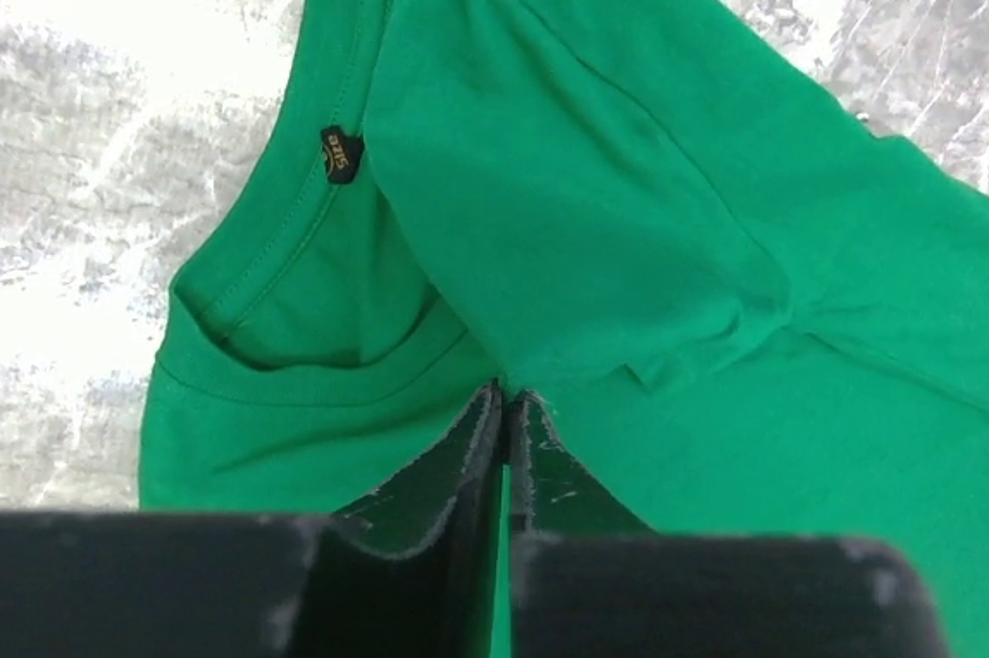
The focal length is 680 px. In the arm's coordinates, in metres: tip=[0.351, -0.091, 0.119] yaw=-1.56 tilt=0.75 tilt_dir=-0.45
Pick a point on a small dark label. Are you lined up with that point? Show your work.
Small dark label: pixel (342, 150)
Where the gripper would land if lowered vertically: (414, 314)
Offset right in the image ≈ -0.022 m
Offset up in the image ≈ 0.056 m
Image right, in the arm's axes = (cos(yaw), sin(yaw)) = (cos(-1.56), sin(-1.56)) = (0.011, -1.000)
Image up, in the arm's axes = (-sin(yaw), cos(yaw)) = (1.000, 0.011)
Move = offset right × image right + offset up × image up = -0.022 × (0.011, -1.000) + 0.056 × (1.000, 0.011) = (0.056, 0.023) m
Goal = tip + move = (0.351, -0.091) + (0.056, 0.023) = (0.407, -0.068) m
Length of the move = √(0.056² + 0.023²) = 0.061 m
Lined up (within 0.02 m)? 0.061 ≥ 0.02, so no
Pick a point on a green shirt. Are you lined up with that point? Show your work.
Green shirt: pixel (783, 331)
Where the gripper would land if lowered vertically: (414, 314)
Offset right in the image ≈ 0.168 m
Offset up in the image ≈ -0.019 m
Image right, in the arm's axes = (cos(yaw), sin(yaw)) = (cos(-1.56), sin(-1.56)) = (0.011, -1.000)
Image up, in the arm's axes = (-sin(yaw), cos(yaw)) = (1.000, 0.011)
Move = offset right × image right + offset up × image up = 0.168 × (0.011, -1.000) + (-0.019) × (1.000, 0.011) = (-0.017, -0.168) m
Goal = tip + move = (0.351, -0.091) + (-0.017, -0.168) = (0.334, -0.259) m
Length of the move = √((-0.017)² + (-0.168)²) = 0.169 m
Lined up (within 0.02 m)? 0.169 ≥ 0.02, so no
